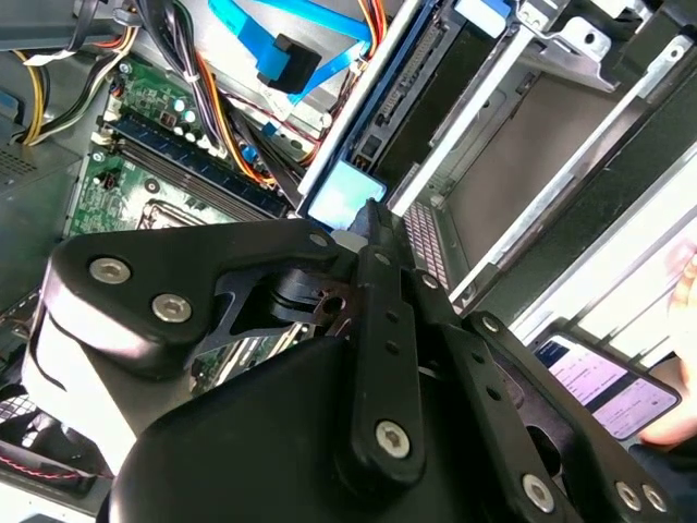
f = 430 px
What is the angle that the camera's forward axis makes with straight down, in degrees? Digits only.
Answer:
30
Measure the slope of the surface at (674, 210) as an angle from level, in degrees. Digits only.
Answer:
0
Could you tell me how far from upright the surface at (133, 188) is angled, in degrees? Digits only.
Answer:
88
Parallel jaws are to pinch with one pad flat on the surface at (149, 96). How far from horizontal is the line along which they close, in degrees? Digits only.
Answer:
87
